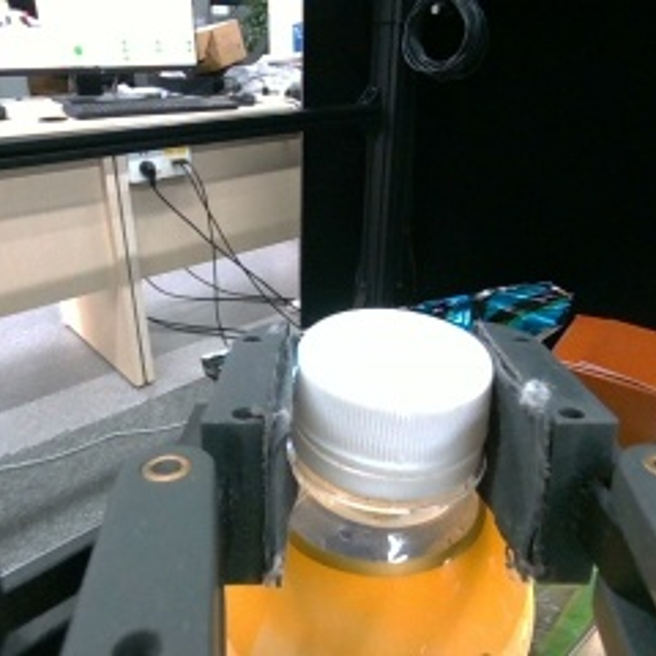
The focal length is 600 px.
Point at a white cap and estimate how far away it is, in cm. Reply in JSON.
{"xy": [394, 370], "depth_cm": 8.7}
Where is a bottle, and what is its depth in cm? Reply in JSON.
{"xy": [400, 580], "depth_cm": 8.7}
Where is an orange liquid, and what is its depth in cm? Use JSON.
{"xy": [455, 608], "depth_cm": 8.7}
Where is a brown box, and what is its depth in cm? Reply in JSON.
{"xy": [624, 359], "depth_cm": 24.1}
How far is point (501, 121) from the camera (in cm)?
119.0
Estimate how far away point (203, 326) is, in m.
2.002
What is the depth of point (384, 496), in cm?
8.4
